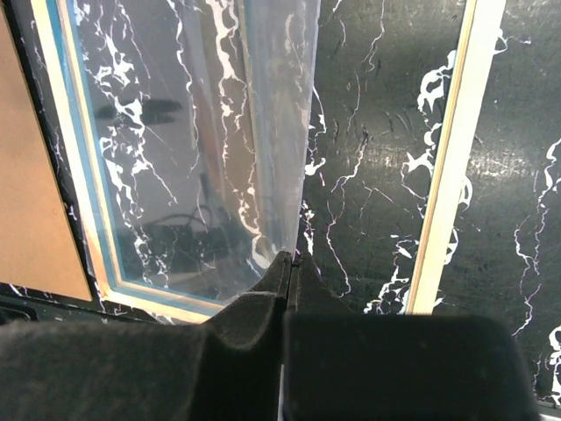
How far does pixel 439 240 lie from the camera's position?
0.285 meters

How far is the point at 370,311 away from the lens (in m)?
0.338

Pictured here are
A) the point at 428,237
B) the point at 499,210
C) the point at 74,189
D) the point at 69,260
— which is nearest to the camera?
the point at 499,210

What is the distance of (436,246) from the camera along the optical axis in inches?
11.34

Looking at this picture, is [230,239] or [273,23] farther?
[230,239]

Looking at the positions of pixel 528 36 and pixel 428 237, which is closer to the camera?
pixel 528 36

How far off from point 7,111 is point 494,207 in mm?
441

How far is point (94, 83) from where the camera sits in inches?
13.41

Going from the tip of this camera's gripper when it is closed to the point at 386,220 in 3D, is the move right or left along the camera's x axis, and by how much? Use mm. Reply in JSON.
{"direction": "right", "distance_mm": 80}

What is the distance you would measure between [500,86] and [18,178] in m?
0.452

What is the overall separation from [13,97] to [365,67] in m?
0.327

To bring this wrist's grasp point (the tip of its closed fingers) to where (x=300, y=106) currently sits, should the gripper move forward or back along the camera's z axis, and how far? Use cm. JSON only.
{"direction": "forward", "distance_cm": 13.6}

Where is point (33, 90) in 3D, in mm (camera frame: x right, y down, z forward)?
(-226, -110, 367)

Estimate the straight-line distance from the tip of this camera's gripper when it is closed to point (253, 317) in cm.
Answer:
6.9

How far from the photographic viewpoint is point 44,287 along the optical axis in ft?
1.576

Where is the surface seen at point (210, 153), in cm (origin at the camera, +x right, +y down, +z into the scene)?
(-5.8, -4.9, 32.9)

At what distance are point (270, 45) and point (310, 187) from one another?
0.110m

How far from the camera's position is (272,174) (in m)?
0.316

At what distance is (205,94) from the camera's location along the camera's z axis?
308 millimetres

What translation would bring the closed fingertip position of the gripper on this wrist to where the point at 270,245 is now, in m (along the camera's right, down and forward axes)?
(-0.013, 0.012, 0.197)

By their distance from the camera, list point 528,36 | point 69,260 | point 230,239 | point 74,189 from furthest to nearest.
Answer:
point 69,260 > point 74,189 > point 230,239 > point 528,36

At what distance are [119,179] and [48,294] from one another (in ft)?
0.733

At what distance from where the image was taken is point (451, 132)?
252 mm

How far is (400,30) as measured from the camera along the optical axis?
241 mm

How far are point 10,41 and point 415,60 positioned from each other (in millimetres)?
340

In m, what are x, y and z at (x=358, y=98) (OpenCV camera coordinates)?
(0.056, -0.080, 0.268)

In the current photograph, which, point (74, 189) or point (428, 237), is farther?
point (74, 189)
